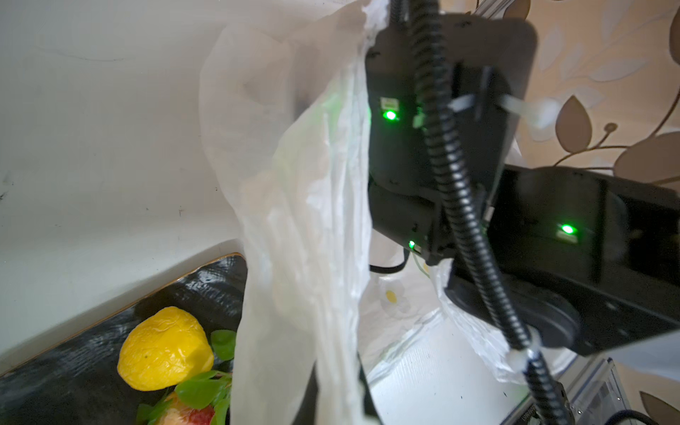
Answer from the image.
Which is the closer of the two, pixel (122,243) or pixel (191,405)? It's pixel (191,405).
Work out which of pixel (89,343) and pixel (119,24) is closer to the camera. Pixel (89,343), by the look of it.
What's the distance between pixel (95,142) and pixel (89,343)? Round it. They're about 7 inches apart.
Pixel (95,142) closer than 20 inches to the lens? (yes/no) Yes
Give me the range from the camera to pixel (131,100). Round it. About 10 inches.
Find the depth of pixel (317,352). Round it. Somewhere near 3 inches.
